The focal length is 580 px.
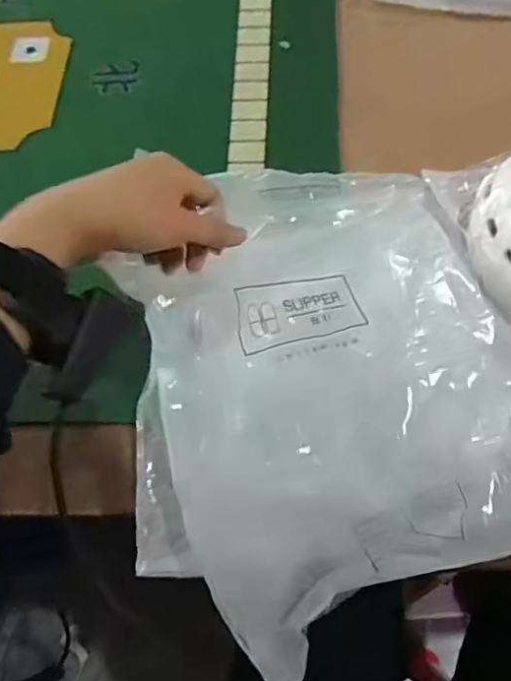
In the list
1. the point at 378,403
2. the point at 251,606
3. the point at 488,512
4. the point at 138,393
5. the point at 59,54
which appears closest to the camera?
the point at 488,512

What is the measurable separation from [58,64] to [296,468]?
585 millimetres

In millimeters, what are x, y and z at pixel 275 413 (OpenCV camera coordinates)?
(16, 56, 425)

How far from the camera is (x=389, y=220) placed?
0.54 metres

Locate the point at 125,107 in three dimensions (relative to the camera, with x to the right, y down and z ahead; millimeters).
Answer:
(-138, -255, 711)

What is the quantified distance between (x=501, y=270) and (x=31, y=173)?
49.4 centimetres

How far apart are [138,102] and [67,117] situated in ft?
0.26

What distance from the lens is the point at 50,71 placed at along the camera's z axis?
74.7 centimetres

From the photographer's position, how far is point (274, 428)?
0.42m

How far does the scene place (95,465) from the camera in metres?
0.48

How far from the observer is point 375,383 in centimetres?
45.5

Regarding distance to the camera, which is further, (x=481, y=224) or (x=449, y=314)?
(x=481, y=224)

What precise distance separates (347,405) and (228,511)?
12.1 cm

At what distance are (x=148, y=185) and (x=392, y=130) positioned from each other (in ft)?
1.28

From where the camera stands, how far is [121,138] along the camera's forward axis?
69.1 centimetres

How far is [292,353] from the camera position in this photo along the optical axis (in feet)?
1.50

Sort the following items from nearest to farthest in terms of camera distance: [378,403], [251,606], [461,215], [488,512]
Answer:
[488,512] → [251,606] → [378,403] → [461,215]

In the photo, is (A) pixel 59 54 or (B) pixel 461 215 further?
(A) pixel 59 54

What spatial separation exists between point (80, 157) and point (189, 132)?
0.12 m

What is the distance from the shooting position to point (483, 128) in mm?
686

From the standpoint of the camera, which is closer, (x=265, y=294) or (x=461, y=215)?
(x=265, y=294)

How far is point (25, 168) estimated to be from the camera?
0.68 meters

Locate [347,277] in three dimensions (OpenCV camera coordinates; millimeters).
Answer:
(83, -54, 509)
